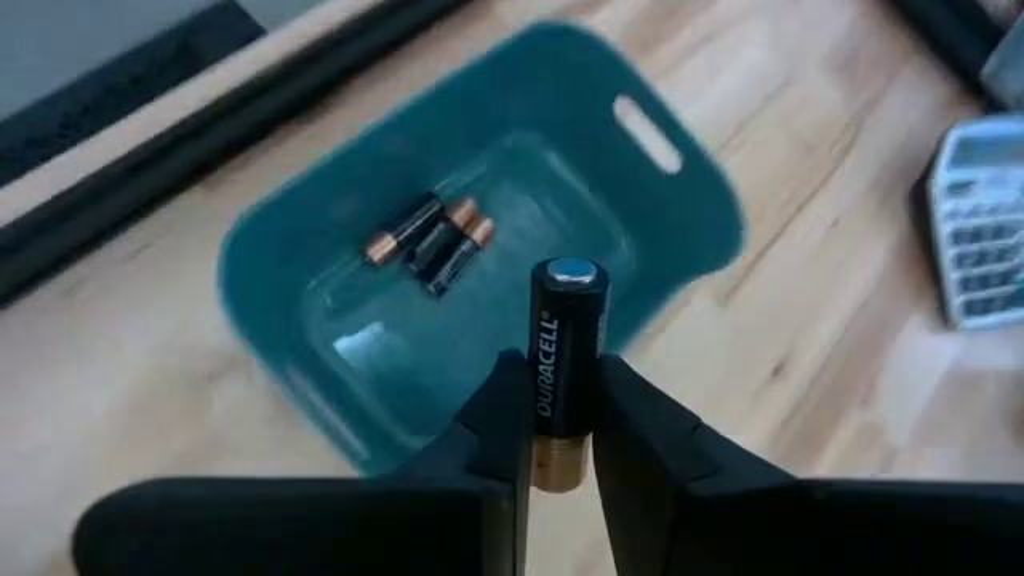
How wide is the black battery, for grasping purposes in centimeters? 1.2 centimetres
